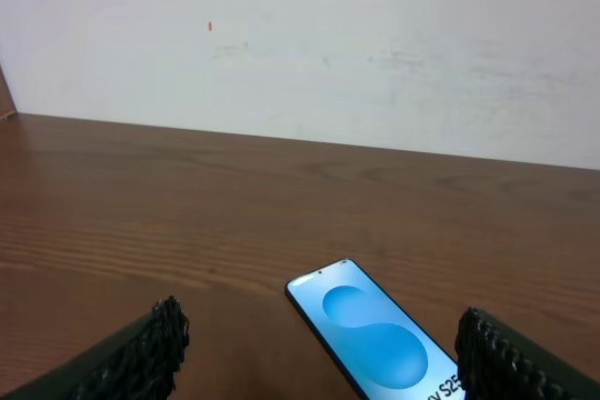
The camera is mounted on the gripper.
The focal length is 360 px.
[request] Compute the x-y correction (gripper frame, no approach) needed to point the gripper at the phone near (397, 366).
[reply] 5.5 cm right, then 14.9 cm down
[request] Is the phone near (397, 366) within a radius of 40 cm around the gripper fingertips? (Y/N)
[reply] Y
